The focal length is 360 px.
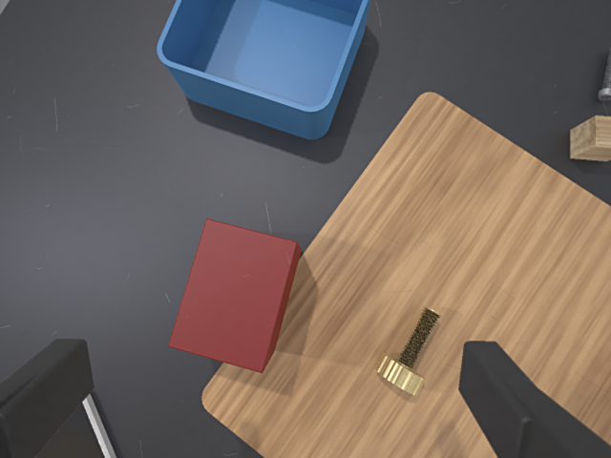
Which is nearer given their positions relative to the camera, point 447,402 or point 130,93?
point 447,402

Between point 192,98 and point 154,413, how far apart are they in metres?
0.220

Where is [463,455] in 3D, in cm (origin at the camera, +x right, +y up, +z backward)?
(10.1, -14.5, -23.3)

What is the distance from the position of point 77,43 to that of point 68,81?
31 mm

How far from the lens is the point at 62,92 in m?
0.273

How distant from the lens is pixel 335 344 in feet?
0.800

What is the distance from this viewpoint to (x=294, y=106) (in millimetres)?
219

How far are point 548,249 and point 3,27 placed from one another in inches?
17.13

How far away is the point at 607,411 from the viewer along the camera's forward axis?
0.234m

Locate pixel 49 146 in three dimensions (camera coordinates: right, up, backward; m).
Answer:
(-0.189, 0.061, -0.268)

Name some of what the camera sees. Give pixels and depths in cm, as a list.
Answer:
- tray [265, 57]: 26.9 cm
- bolt [405, 364]: 22.4 cm
- block [236, 296]: 19.2 cm

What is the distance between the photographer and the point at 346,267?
0.822 feet

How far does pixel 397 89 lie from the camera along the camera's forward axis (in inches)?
10.49

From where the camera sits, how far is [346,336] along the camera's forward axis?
24.5 cm

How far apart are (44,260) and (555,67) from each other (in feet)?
1.286

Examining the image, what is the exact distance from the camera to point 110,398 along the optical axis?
0.800 feet

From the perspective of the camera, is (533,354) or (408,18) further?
(408,18)
